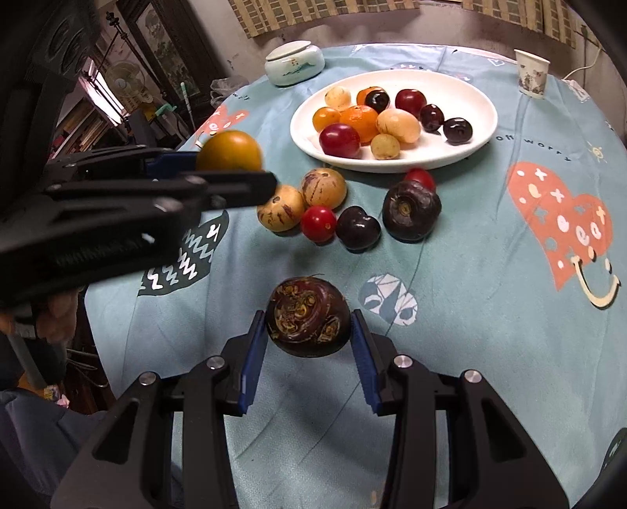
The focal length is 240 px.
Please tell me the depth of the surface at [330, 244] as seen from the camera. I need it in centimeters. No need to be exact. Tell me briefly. Its depth is about 20 cm.
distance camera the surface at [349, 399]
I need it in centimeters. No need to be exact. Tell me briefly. 14 cm from the camera.
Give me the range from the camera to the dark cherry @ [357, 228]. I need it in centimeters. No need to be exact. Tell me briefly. 18 cm from the camera.
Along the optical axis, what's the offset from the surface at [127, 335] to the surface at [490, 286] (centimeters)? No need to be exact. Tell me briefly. -7 cm.
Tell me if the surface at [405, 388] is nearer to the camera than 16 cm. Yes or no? yes
